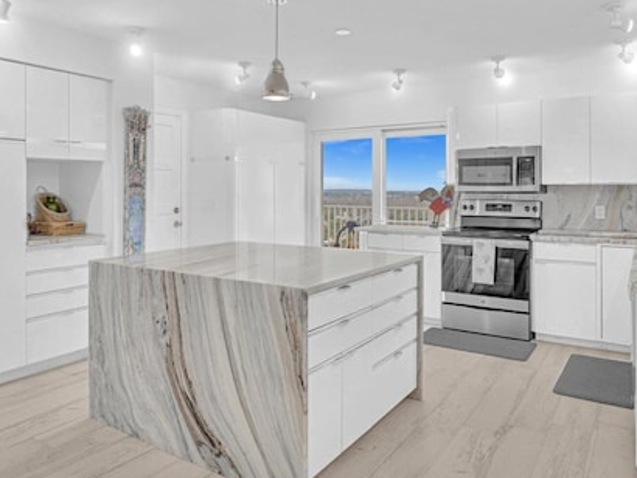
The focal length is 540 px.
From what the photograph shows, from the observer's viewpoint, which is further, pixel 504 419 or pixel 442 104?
pixel 442 104

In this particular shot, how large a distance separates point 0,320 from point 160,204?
84.4 inches

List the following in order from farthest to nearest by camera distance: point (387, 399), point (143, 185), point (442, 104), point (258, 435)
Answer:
point (442, 104)
point (143, 185)
point (387, 399)
point (258, 435)

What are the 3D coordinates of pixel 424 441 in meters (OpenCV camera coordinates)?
(0.55, 1.04, 2.89)

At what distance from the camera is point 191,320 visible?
256cm

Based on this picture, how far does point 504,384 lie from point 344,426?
160 cm

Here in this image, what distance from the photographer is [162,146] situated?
5511mm

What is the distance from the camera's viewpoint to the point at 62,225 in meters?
4.14

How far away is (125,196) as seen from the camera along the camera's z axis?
4341 millimetres

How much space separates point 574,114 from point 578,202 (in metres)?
0.84

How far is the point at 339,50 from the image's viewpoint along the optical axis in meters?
4.45

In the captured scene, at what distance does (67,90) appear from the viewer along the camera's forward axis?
3.94 m

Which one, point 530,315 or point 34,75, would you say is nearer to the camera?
point 34,75

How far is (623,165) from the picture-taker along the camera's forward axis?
4.53 meters

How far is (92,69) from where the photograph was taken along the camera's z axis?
4085mm

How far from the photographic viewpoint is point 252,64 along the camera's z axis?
4983 millimetres

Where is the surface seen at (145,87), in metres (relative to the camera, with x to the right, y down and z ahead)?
(-1.49, -1.30, 4.53)

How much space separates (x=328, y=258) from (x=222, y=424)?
3.47 feet

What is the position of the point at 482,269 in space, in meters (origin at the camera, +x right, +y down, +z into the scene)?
(1.45, 0.26, 4.83)

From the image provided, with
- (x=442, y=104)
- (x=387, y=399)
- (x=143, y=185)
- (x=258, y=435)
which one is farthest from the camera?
(x=442, y=104)

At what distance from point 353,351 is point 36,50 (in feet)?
10.0

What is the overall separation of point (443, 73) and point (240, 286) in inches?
150

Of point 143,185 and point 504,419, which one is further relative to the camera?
point 143,185
